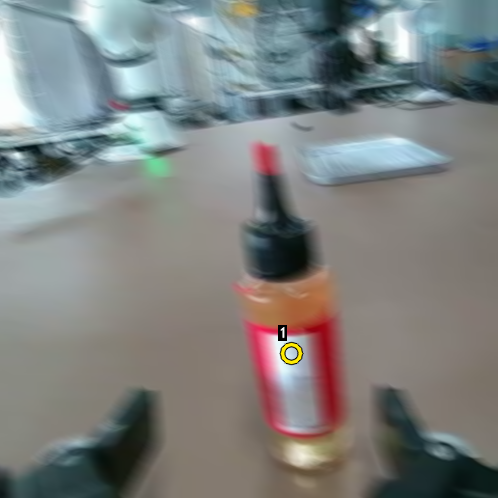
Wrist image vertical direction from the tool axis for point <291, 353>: up
